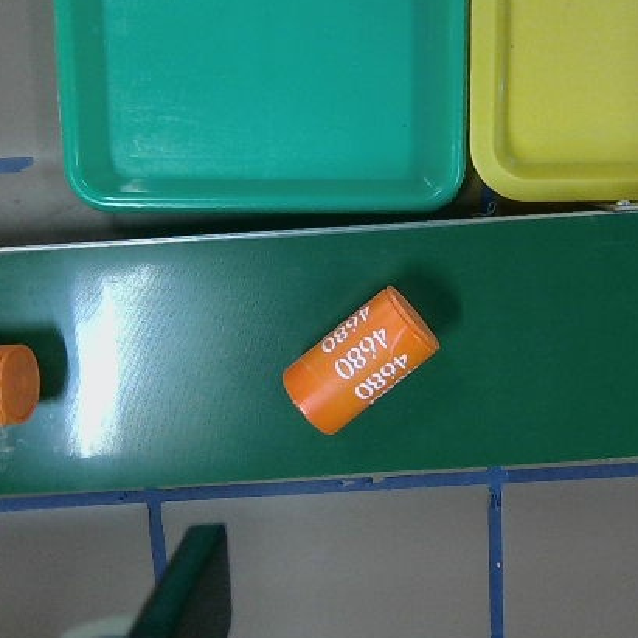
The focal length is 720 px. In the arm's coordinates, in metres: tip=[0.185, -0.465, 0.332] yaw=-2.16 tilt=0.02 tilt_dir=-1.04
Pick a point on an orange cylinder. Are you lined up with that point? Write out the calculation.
Orange cylinder: at (384, 339)
Where the gripper would land: (409, 340)
Offset right in the image ≈ -0.015 m
Offset up in the image ≈ 0.001 m
Image right, in the arm's axes = (cos(yaw), sin(yaw)) = (cos(-2.16), sin(-2.16)) = (-0.556, -0.831)
Image up, in the arm's axes = (-sin(yaw), cos(yaw)) = (0.831, -0.556)
Move = offset right * image right + offset up * image up = -0.015 * (-0.556, -0.831) + 0.001 * (0.831, -0.556) = (0.009, 0.012) m
New position = tip + move = (0.185, -0.465) + (0.009, 0.012) = (0.194, -0.453) m
Length of the move = sqrt(0.009^2 + 0.012^2) = 0.015 m
Lined up (within 0.02 m)? 0.015 < 0.02, so yes
